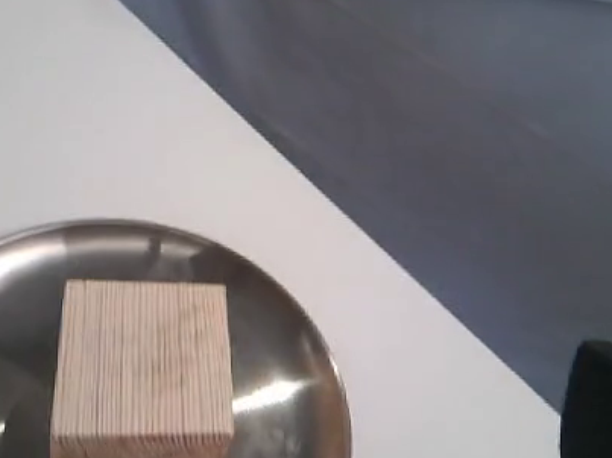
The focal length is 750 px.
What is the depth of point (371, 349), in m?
0.475
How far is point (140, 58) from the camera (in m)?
0.599
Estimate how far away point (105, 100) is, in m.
0.561
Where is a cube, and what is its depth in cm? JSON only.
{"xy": [141, 423], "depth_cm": 32.9}
